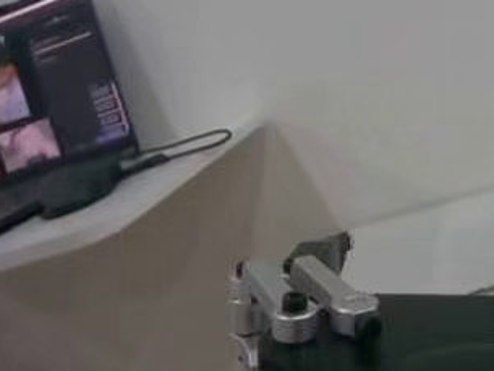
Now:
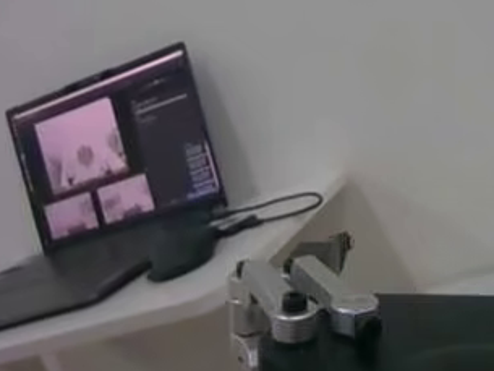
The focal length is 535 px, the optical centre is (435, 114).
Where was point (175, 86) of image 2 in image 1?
[77, 24]
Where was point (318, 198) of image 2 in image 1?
[228, 134]
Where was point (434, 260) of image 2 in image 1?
[357, 199]
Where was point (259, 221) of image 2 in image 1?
[166, 158]
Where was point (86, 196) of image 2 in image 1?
out of view
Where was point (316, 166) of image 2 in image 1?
[233, 107]
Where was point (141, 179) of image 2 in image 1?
[44, 123]
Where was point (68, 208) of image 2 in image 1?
out of view
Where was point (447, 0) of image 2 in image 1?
out of view
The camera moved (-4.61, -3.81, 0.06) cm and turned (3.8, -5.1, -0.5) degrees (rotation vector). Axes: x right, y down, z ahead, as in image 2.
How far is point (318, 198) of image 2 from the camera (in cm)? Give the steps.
Same point in image 1: (228, 134)
Lens distortion: small
Corrected for the turn = (228, 134) rotated by (-3.8, 5.1, 0.5) degrees = (280, 167)
Parallax in x = 280 - 318 = -38 px
Pixels from centre = 280 - 435 = -155 px
Depth = (focal length * move right - pixels from centre * move ahead) / parallax = (535 * (-4.61) - (-155) * 0.06) / (-38) = (-2466.35 - (-9.3)) / (-38) = -2457.05 / (-38) = 64.7 cm
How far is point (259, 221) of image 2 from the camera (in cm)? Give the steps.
Same point in image 1: (166, 158)
Lens distortion: small
Corrected for the turn = (166, 158) rotated by (-3.8, 5.1, 0.5) degrees = (221, 189)
Parallax in x = 221 - 259 = -38 px
Pixels from centre = 221 - 435 = -214 px
Depth = (focal length * move right - pixels from centre * move ahead) / parallax = (535 * (-4.61) - (-214) * 0.06) / (-38) = (-2466.35 - (-12.84)) / (-38) = -2453.51 / (-38) = 64.6 cm
